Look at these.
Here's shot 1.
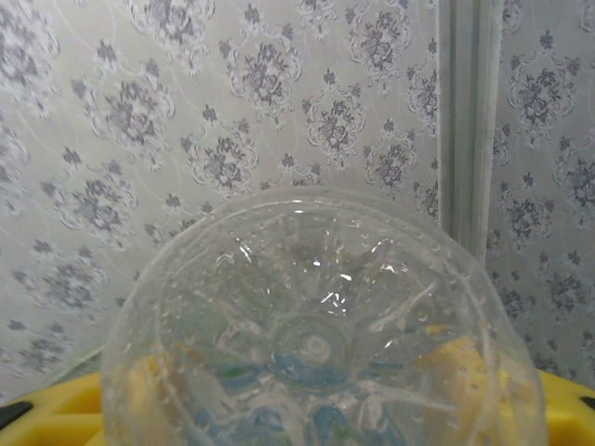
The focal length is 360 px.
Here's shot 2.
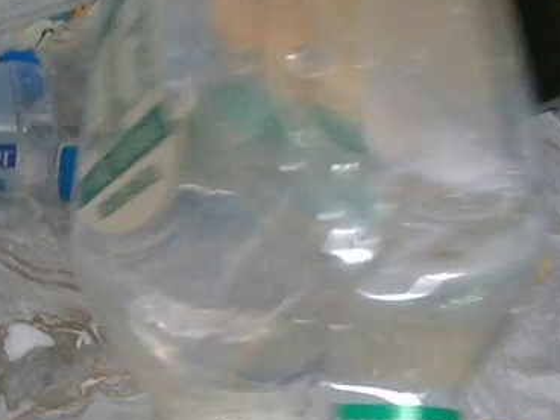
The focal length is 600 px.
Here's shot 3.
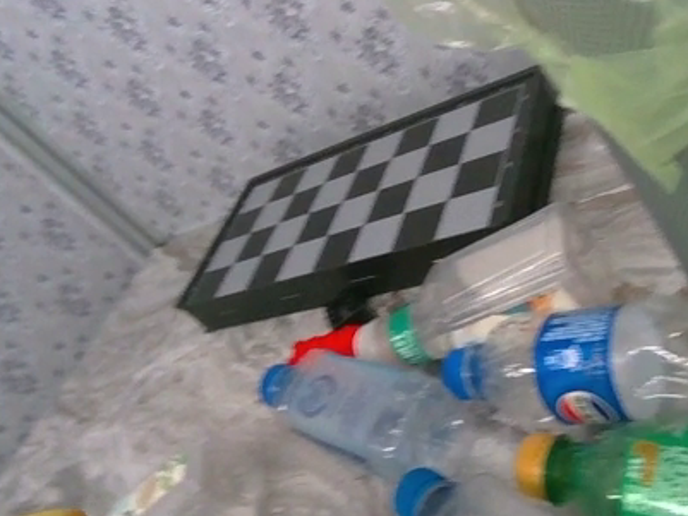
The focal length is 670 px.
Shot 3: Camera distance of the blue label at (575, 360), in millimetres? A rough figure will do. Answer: 296 mm.
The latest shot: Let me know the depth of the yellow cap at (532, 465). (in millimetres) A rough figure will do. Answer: 286 mm.
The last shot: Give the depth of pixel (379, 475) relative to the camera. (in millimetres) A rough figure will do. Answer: 348 mm.
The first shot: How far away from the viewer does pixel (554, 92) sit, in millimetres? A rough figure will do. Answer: 305 mm.
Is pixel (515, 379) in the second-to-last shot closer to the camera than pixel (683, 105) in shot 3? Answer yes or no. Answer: No.
